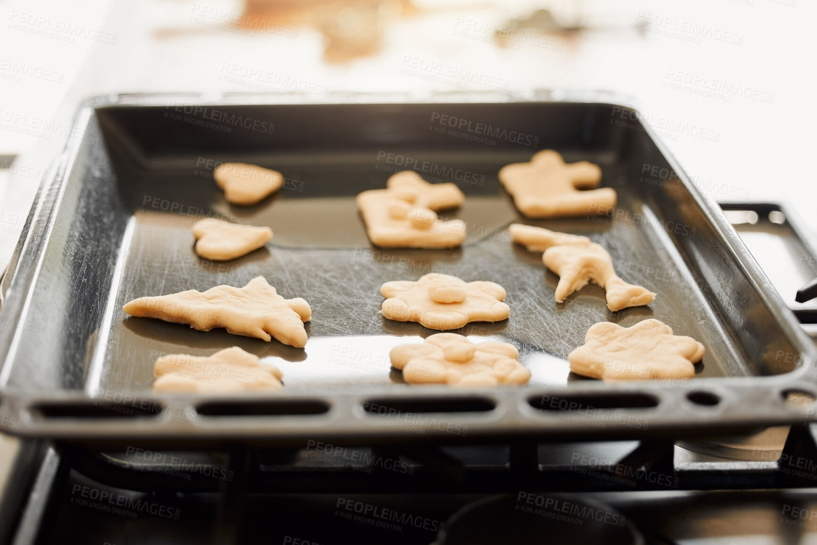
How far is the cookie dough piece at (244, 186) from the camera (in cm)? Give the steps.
Edges: (214, 178), (284, 179)
Real span ~ 4.4 cm
Span in pixels = sqrt((284 - 214)**2 + (179 - 178)**2) = 70 px
Focal length ~ 1620 px
Distance = focal length * real span / span in pixels = 1620 * 4.4 / 70 = 101.8 cm
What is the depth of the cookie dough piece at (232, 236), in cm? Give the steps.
Edges: (191, 228), (269, 241)
Real span ~ 4.7 cm
Span in pixels = sqrt((269 - 191)**2 + (241 - 228)**2) = 79 px
Distance = focal length * real span / span in pixels = 1620 * 4.7 / 79 = 96.4 cm
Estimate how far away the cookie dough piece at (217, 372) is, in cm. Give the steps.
Edges: (154, 375), (280, 371)
Real span ~ 6.6 cm
Span in pixels = sqrt((280 - 154)**2 + (375 - 371)**2) = 126 px
Distance = focal length * real span / span in pixels = 1620 * 6.6 / 126 = 84.9 cm
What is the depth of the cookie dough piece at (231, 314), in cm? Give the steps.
Edges: (123, 307), (308, 338)
Real span ~ 10.3 cm
Span in pixels = sqrt((308 - 123)**2 + (338 - 307)**2) = 188 px
Distance = focal length * real span / span in pixels = 1620 * 10.3 / 188 = 88.8 cm
